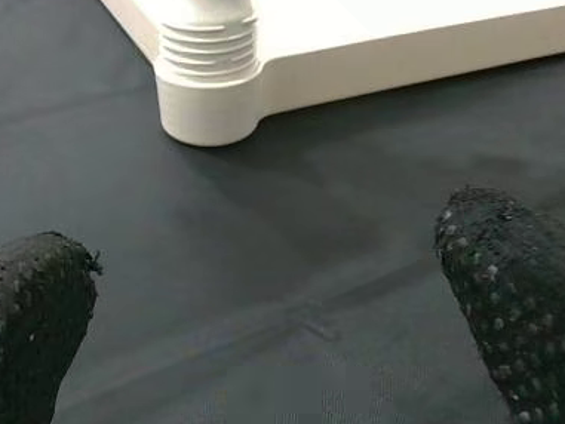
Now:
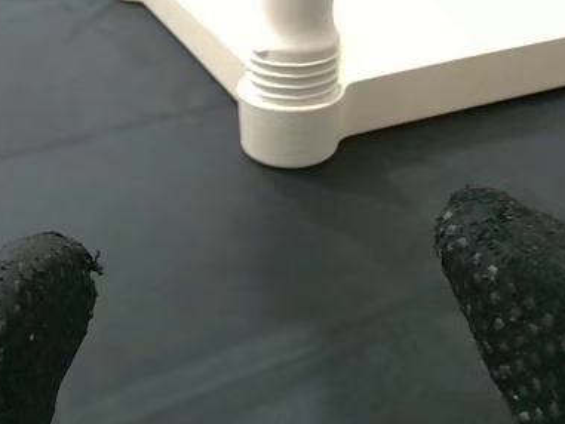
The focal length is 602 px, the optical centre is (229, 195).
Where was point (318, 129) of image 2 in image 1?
[236, 107]
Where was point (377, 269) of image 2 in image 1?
[293, 251]
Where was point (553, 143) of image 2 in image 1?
[478, 123]
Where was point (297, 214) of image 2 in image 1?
[218, 196]
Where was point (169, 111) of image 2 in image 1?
[98, 91]
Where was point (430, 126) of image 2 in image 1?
[359, 106]
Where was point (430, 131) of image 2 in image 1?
[359, 111]
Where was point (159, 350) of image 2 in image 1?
hidden
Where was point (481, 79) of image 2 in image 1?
[409, 59]
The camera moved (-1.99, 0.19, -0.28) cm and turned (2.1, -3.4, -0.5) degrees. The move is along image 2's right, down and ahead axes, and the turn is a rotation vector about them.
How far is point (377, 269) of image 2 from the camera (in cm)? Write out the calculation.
In image 1: (293, 251)
Lens distortion: small
Without the rotation = (293, 251) rotated by (-2.1, 3.4, 0.5) degrees = (329, 275)
Disparity in x = 329 − 377 = -48 px
Pixels from centre = 329 − 229 = 100 px
Depth = (focal length × move right − pixels from centre × move ahead) / disparity = (602 × (-1.99) − 100 × (-0.28)) / (-48) = (-1197.98 − (-28)) / (-48) = -1169.98 / (-48) = 24.4 cm
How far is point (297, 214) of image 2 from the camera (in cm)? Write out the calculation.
In image 1: (218, 196)
Lens distortion: small
Without the rotation = (218, 196) rotated by (-2.1, 3.4, 0.5) degrees = (254, 218)
Disparity in x = 254 − 297 = -43 px
Pixels from centre = 254 − 229 = 25 px
Depth = (focal length × move right − pixels from centre × move ahead) / disparity = (602 × (-1.99) − 25 × (-0.28)) / (-43) = (-1197.98 − (-7)) / (-43) = -1190.98 / (-43) = 27.7 cm
